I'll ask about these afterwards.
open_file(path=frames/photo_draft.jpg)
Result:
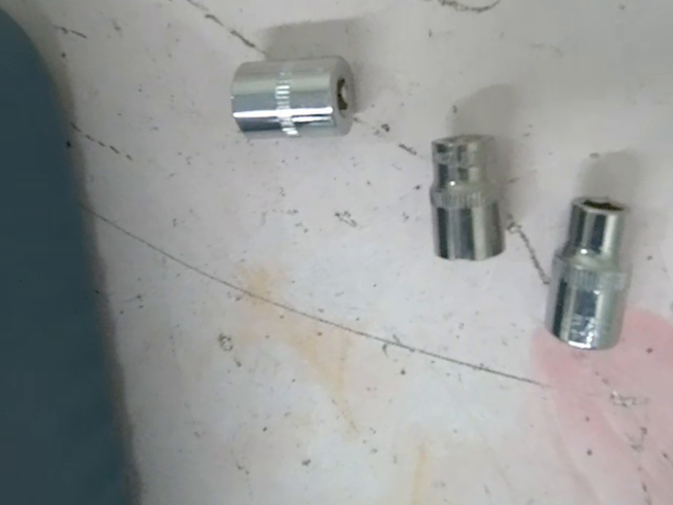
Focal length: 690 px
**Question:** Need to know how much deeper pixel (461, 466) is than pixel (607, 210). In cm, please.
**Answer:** 4.0cm.

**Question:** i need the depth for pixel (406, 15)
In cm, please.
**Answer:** 16.2cm.

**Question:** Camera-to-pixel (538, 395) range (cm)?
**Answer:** 17.5cm.

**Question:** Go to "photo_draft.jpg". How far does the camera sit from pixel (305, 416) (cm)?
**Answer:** 19.9cm.

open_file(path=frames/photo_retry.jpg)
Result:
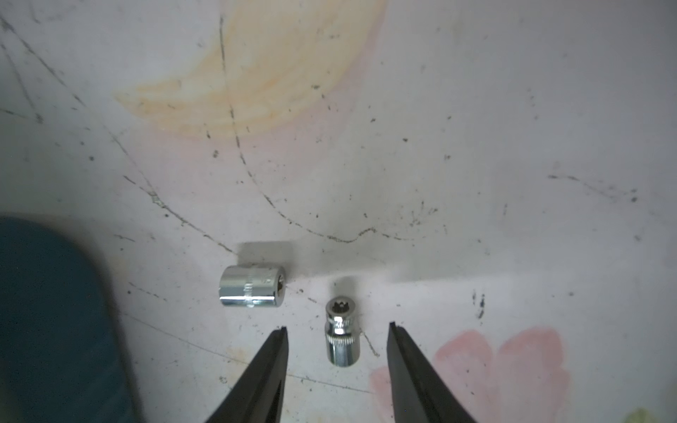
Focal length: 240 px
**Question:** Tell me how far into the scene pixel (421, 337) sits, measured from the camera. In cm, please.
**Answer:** 12.5cm.

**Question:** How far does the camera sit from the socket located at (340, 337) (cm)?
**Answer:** 10.9cm.

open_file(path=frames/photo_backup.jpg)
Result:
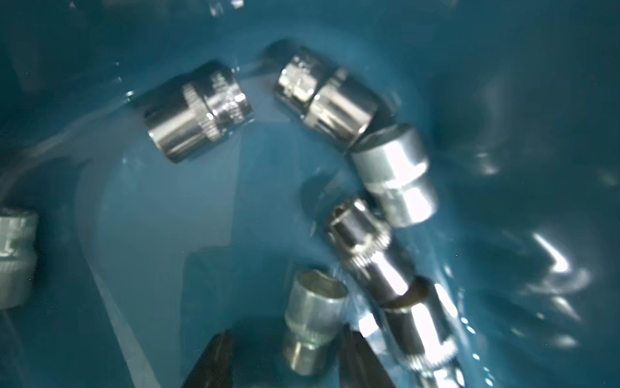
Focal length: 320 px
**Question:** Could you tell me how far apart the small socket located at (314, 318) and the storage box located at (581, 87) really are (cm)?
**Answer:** 7.3cm.

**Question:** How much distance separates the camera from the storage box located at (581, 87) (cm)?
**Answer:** 5.3cm.

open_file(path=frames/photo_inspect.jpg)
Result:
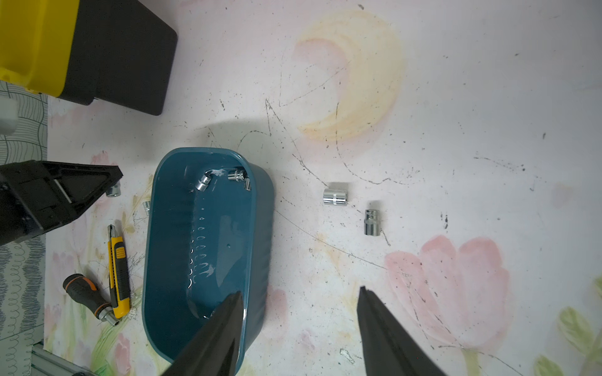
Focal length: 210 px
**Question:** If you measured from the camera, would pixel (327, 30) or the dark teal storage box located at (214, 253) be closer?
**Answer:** Pixel (327, 30).

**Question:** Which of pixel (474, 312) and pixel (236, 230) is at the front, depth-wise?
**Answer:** Pixel (474, 312).

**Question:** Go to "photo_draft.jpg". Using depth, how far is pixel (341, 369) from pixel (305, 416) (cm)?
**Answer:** 1.8cm.

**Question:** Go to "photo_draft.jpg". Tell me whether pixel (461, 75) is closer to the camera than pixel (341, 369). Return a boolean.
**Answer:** True

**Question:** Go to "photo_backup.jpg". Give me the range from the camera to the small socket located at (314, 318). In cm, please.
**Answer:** 9.1cm.

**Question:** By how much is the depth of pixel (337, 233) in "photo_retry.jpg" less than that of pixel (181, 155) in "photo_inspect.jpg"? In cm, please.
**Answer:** 15.7cm.

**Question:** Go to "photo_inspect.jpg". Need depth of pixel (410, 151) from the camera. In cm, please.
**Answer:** 22.6cm.

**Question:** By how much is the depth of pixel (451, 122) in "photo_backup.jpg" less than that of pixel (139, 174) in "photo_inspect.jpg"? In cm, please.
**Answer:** 31.4cm.

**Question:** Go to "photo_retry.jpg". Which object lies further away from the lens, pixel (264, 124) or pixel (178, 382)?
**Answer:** Pixel (178, 382).

